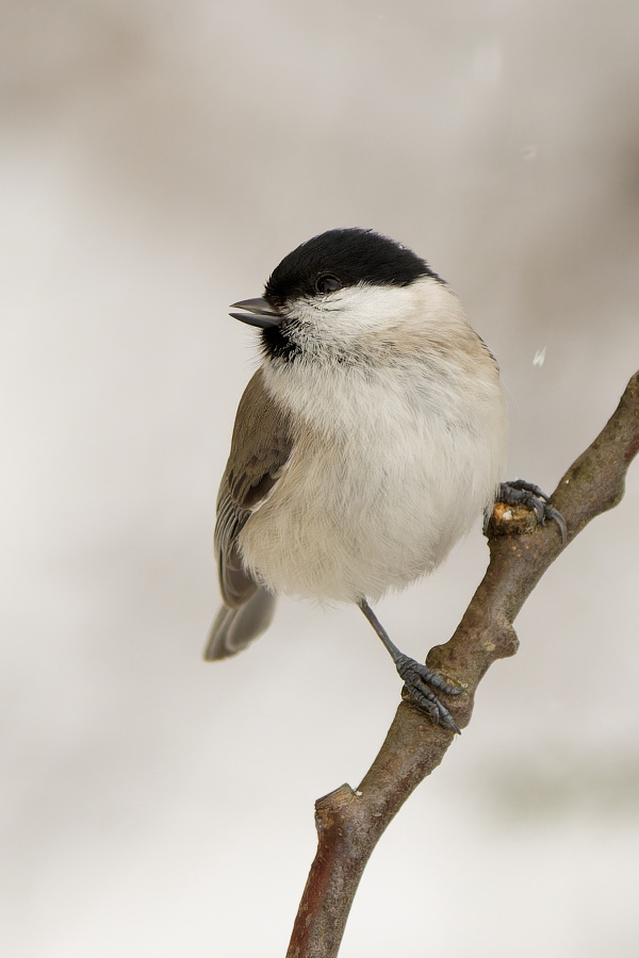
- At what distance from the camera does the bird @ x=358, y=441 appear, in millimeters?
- Depth: 225 millimeters.
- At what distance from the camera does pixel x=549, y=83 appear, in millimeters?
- Depth: 310 millimeters.
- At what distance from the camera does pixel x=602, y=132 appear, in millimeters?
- Depth: 308 millimeters.
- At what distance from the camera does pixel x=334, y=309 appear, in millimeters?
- Depth: 229 millimeters.
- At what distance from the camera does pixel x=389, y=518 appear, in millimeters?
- Depth: 227 millimeters.
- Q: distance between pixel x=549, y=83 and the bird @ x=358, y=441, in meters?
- Roughly 0.131 meters in a straight line.
